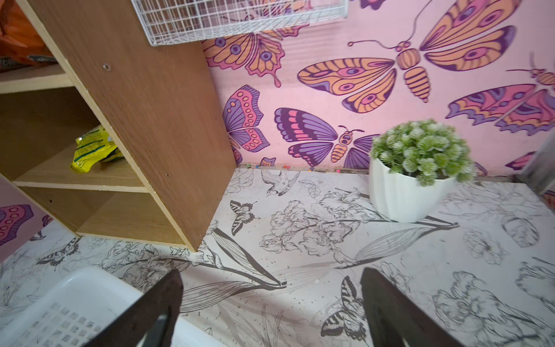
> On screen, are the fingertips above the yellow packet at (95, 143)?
no
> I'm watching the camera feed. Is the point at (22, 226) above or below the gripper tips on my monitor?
above
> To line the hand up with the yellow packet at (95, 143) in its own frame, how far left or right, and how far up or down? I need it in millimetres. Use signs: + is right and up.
(-307, -23)
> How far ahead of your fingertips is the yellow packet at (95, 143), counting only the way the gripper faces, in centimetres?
25.3
